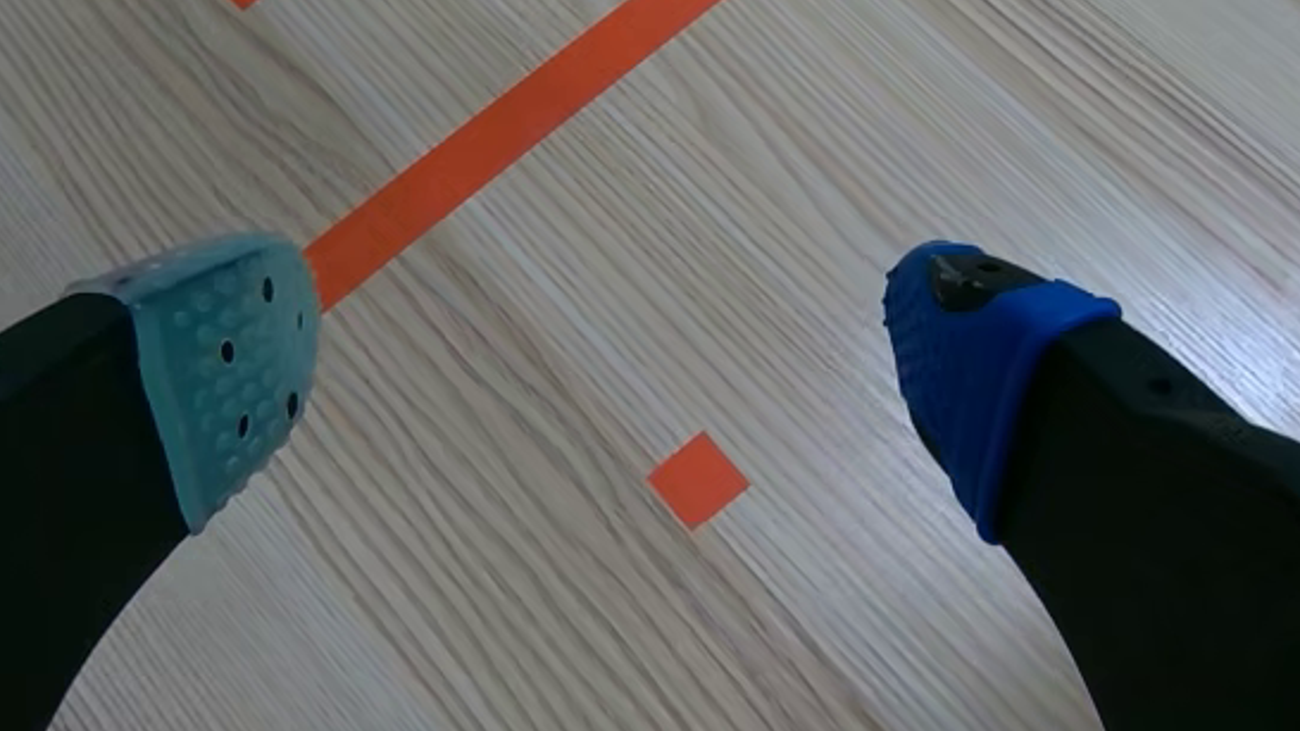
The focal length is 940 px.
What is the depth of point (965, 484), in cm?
11.0
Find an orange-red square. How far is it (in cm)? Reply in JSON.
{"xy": [698, 479], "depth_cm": 24.9}
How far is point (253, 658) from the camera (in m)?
0.233
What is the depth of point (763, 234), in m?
0.272
